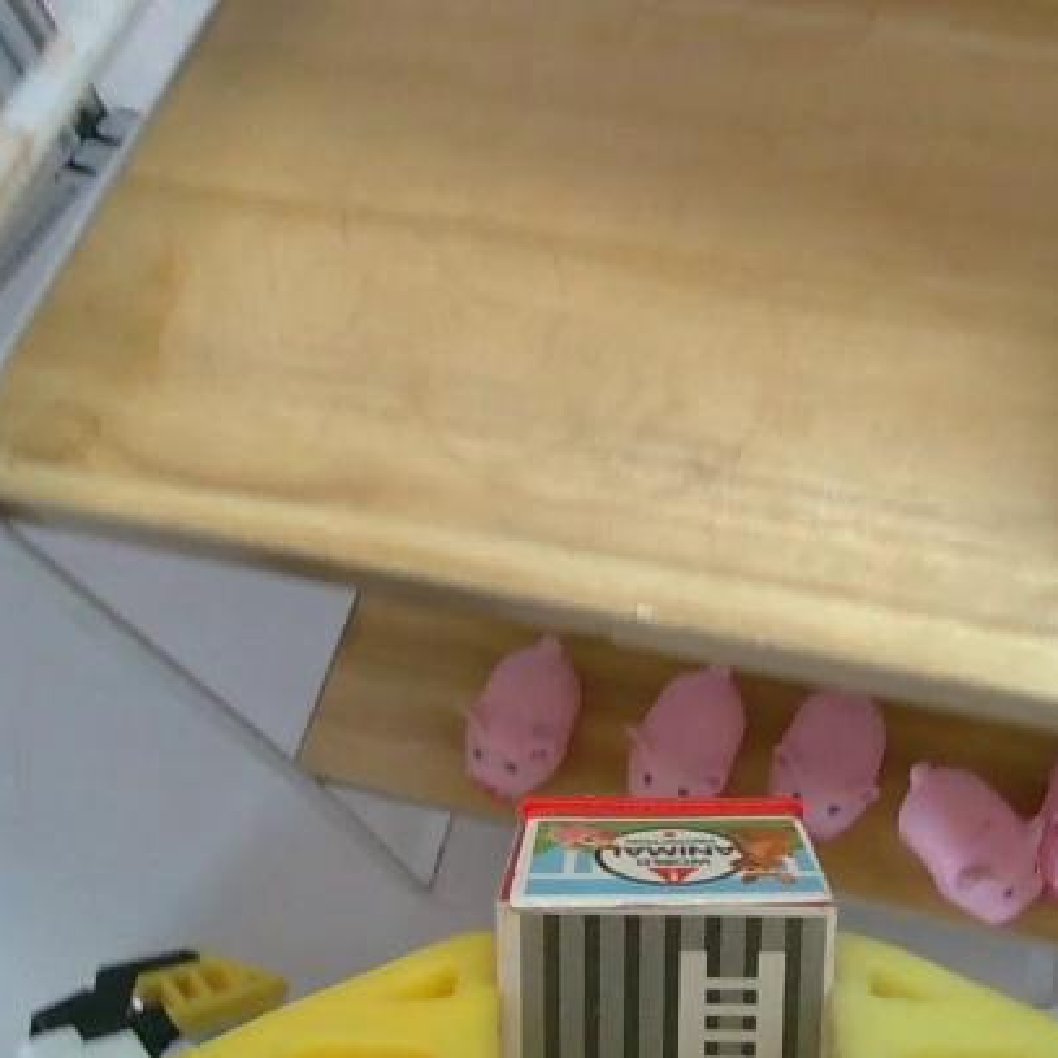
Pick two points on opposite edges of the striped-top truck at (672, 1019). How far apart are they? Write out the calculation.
Actual size ≈ 2.5 cm
Edge pixels: (503, 1019), (825, 1019)
Size in the image = 825 − 503 = 322 px
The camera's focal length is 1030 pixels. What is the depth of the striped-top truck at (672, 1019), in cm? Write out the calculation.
Distance from the camera = focal length × actual size / size in the image = 1030 × 2.5 / 322 = 8.0 cm
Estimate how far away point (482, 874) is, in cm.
47.3
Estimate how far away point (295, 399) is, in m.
0.176
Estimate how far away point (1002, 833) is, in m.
0.290
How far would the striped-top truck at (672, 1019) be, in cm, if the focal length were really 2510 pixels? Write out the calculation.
Distance from the camera = focal length × actual size / size in the image = 2510 × 2.5 / 322 = 19.5 cm
